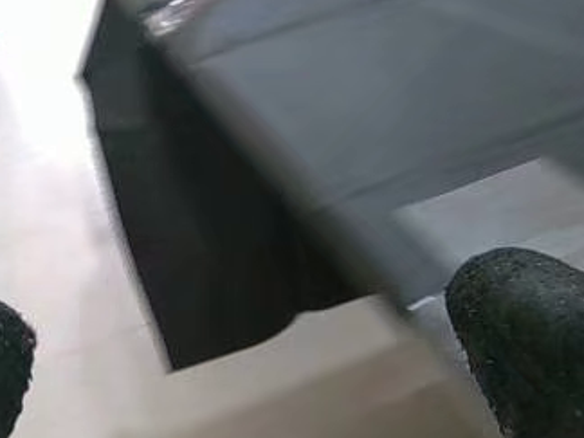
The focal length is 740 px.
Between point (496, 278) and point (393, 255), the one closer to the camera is point (496, 278).
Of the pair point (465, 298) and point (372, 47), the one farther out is point (372, 47).
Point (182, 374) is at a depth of 113.8 centimetres.
